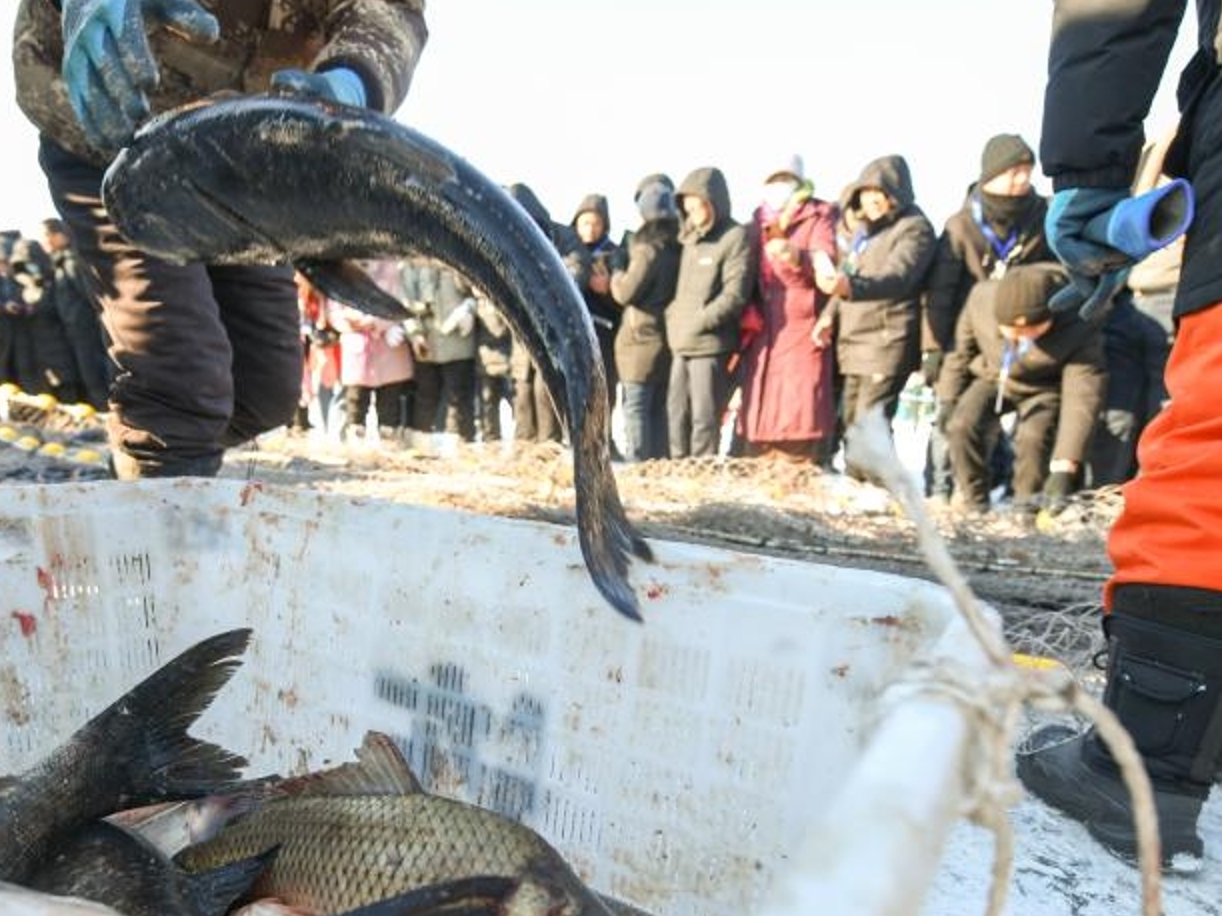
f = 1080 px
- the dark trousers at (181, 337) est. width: 34 cm.
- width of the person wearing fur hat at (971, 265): 44 cm.
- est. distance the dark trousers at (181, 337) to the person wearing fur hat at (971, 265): 353 cm.
